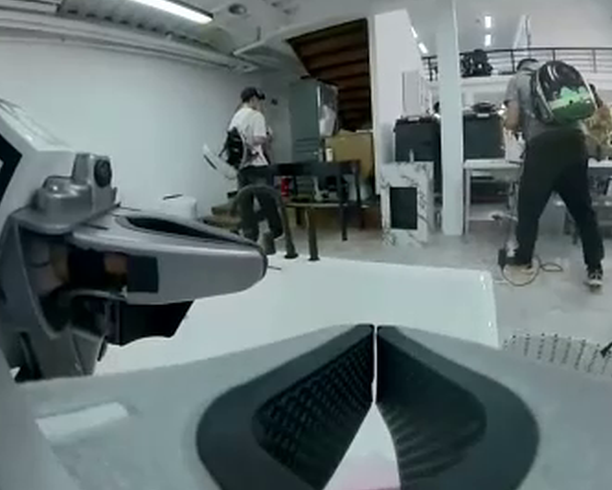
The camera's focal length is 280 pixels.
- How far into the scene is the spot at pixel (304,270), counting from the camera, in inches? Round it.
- 39 in
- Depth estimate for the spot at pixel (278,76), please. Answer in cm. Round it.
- 479 cm
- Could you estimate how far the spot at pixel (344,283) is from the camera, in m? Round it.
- 0.86 m
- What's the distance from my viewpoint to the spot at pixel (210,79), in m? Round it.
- 4.01 m
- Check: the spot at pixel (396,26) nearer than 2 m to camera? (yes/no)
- No
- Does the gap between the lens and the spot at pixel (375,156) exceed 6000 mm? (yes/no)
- No
